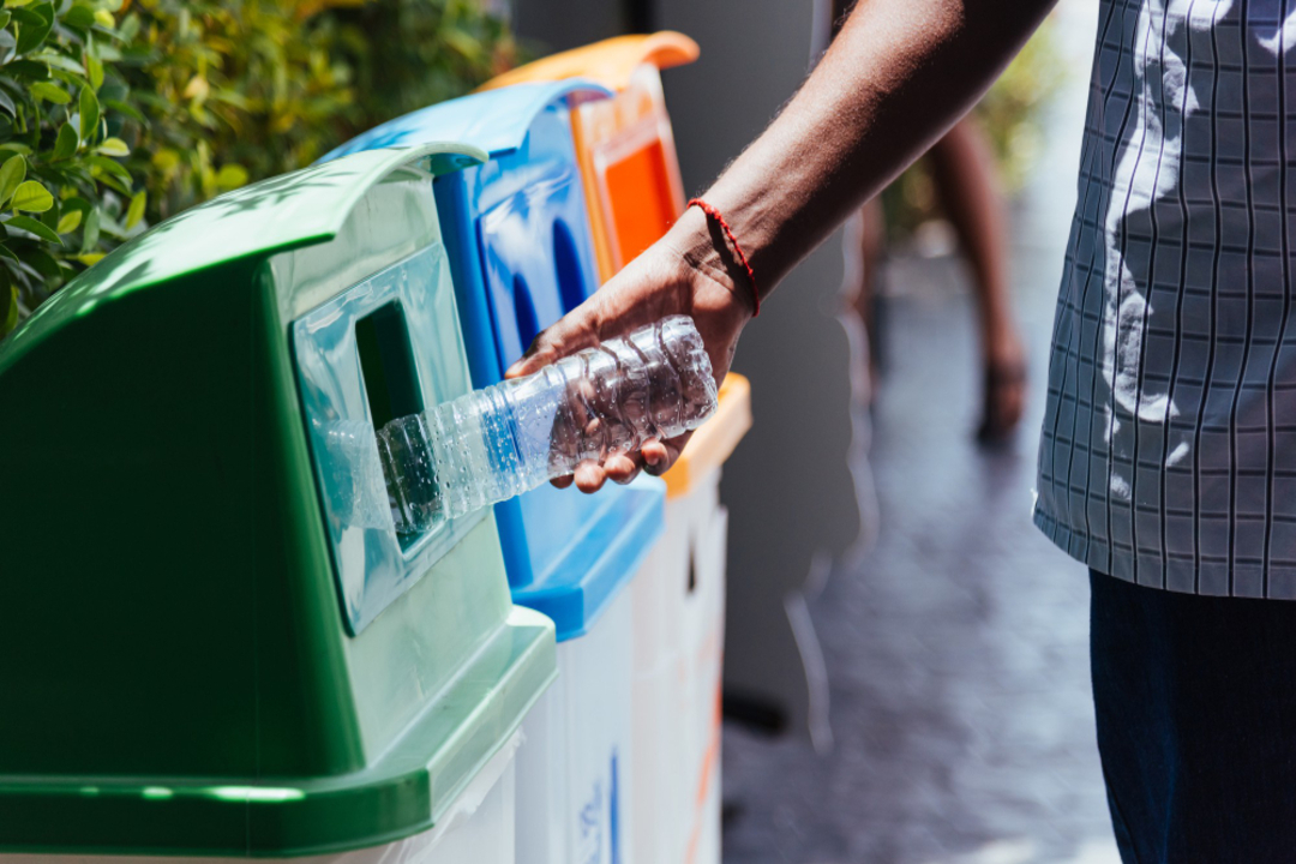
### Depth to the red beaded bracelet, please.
1.132 m

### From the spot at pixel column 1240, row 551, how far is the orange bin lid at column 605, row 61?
0.768 m

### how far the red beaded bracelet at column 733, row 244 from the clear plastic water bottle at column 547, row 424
0.151 m

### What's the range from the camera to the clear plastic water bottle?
1.169 m

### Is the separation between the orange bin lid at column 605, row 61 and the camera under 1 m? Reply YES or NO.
NO

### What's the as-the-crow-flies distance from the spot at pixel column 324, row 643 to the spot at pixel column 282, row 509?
0.066 m

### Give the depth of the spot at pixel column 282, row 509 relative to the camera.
0.946 m

